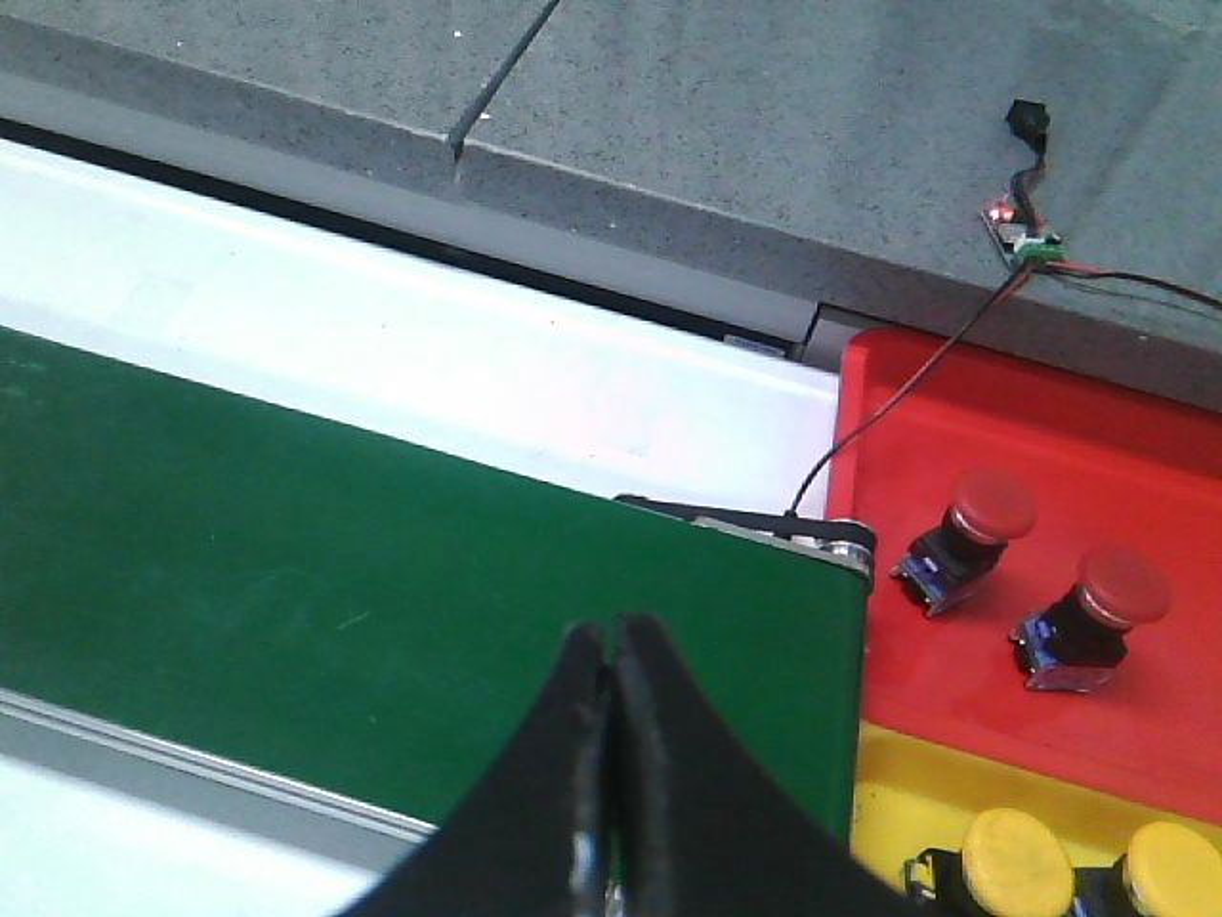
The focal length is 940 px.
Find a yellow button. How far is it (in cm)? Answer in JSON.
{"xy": [1016, 864], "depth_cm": 31.8}
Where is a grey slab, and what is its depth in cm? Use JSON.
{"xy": [808, 151], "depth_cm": 55.7}
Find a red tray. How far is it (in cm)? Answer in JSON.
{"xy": [1117, 463], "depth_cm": 55.3}
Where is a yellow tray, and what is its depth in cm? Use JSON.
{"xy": [923, 788], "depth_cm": 40.5}
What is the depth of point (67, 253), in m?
0.56
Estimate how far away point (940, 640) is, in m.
0.46
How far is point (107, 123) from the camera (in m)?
0.58
